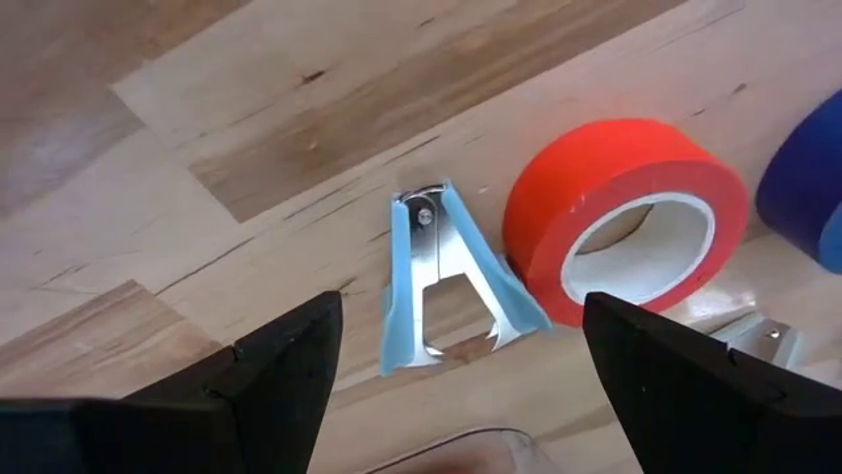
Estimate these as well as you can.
If the gripper is at the image centre, which way, right or left, must it move in the image to get away from the red tape roll?
=> left
If the arm must grab whichever item is horizontally nearer the left edge of the image, which does it take, the red tape roll or the light blue staple remover?
=> the light blue staple remover
Calling sorted(objects, key=lambda o: o.y) on pixel coordinates with y pointing down, which is last, the light blue staple remover or the red tape roll?
=> the light blue staple remover
A scan reads the image's pixels row by row starting from the bottom. Which does it reach first, the red tape roll or the light blue staple remover?
=> the light blue staple remover
